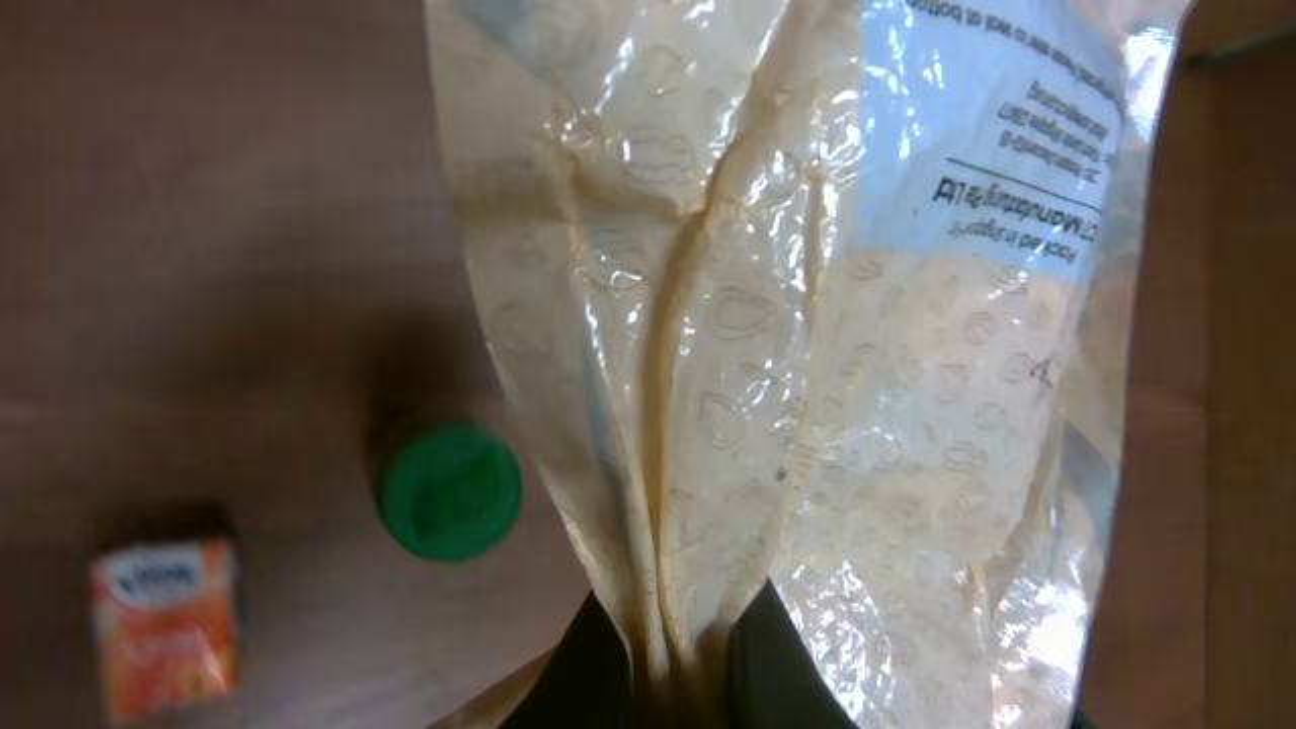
Input: Scanning the image column by column from right to left, which do you reach first, the green lid or the orange Kleenex tissue pack?
Options: the green lid | the orange Kleenex tissue pack
Output: the green lid
Input: If the orange Kleenex tissue pack tows the green lid behind it, which way is the pair heading in the image, left or right?
Options: left | right
Output: left
